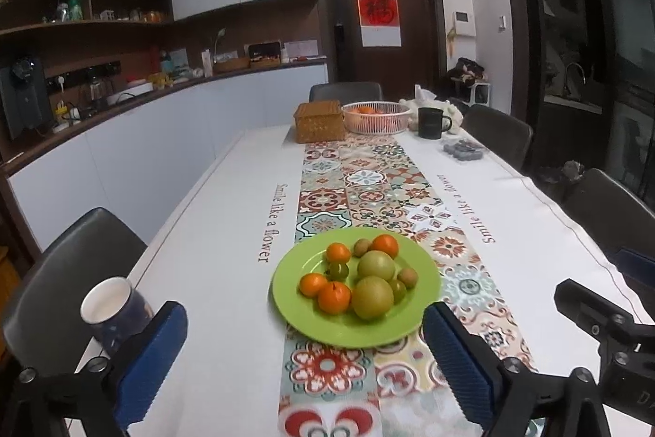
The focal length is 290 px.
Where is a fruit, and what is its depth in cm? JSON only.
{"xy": [372, 294], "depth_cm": 30.3}
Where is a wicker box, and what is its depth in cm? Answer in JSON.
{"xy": [320, 119], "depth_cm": 88.0}
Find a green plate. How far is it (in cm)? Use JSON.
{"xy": [343, 330], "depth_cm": 30.5}
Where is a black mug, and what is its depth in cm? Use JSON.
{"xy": [430, 117], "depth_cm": 83.2}
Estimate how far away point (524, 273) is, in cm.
34.1
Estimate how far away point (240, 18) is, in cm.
174.7
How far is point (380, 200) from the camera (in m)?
0.565
